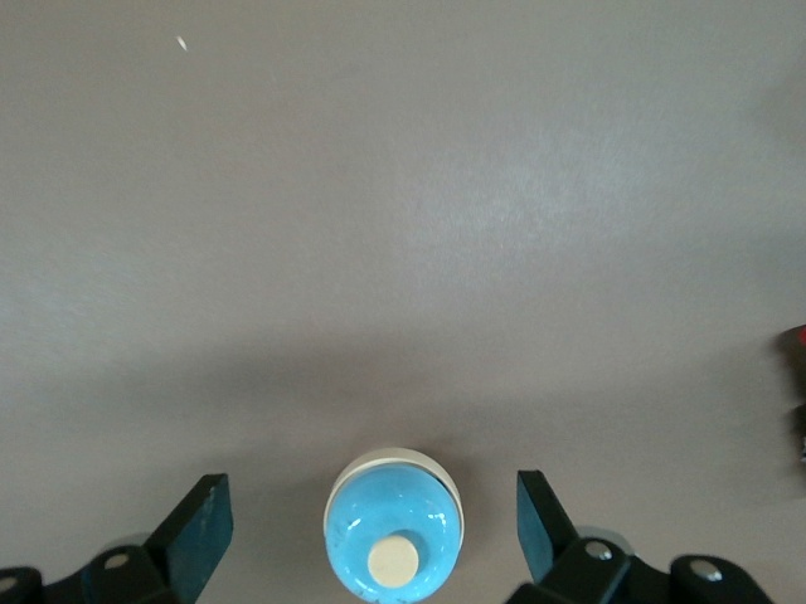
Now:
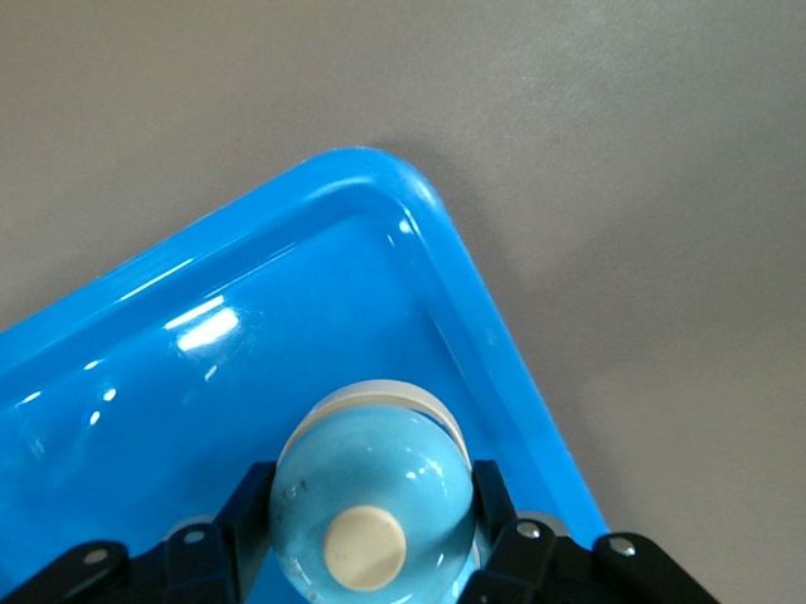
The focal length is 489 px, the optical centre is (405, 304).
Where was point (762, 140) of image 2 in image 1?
[137, 398]
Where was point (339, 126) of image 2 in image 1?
out of view
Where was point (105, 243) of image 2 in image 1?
out of view
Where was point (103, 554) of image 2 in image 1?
on the gripper
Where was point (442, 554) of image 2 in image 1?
moved
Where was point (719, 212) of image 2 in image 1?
[85, 444]
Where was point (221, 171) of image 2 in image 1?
out of view
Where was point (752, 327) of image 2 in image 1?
[84, 558]
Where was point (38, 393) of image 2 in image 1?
out of view
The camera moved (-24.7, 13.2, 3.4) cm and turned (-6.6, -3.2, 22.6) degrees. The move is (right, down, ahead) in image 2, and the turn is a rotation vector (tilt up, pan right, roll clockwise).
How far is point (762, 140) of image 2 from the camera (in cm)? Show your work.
In image 1: (137, 398)
Lens distortion: small
With the camera's turn undone = (137, 398) rotated by (6.6, 3.2, -22.6) degrees = (220, 426)
Parallax in x = 220 - 762 = -542 px
Pixels from centre = 220 - 405 = -185 px
Depth = (focal length * move right - pixels from centre * move ahead) / parallax = (489 * (-24.7) - (-185) * 3.4) / (-542) = (-12078.3 - (-629)) / (-542) = -11449.3 / (-542) = 21.1 cm
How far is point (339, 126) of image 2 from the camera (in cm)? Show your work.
In image 1: out of view, so can't triangulate
Depth by eye ~ 21.1 cm
